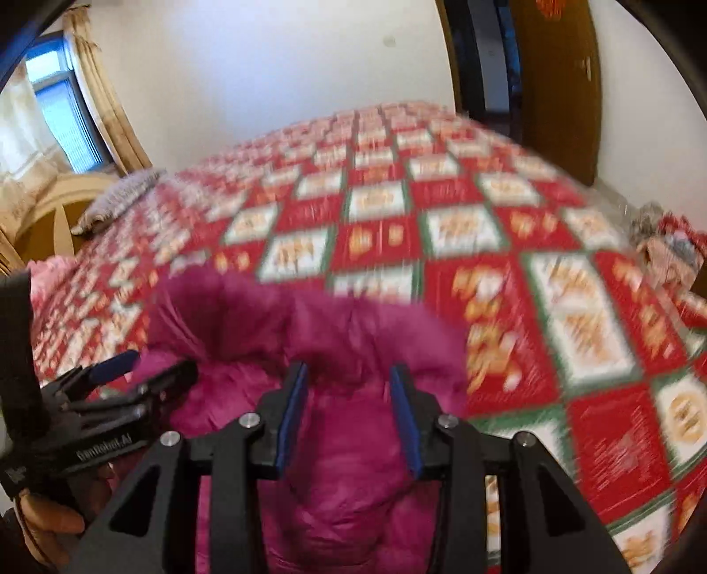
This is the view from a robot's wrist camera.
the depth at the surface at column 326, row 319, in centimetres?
18.7
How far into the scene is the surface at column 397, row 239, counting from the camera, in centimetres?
28.8
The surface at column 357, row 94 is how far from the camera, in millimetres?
1574
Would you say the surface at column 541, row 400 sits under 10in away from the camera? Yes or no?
yes
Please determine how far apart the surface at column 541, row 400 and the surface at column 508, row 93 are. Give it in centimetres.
412.2
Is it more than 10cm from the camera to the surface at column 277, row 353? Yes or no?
yes
